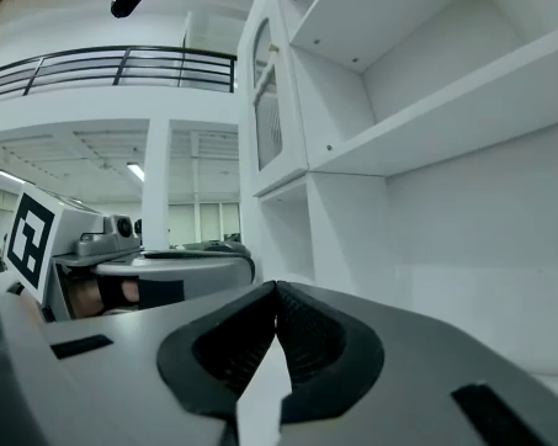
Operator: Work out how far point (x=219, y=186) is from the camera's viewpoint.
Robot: Approximately 404.8 cm.
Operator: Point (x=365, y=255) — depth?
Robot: Approximately 36.0 cm.
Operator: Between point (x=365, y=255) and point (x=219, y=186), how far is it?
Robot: Approximately 408.3 cm.
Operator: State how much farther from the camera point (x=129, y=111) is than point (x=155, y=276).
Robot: Approximately 134.1 cm.
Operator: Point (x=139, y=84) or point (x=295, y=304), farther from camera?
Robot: Point (x=139, y=84).
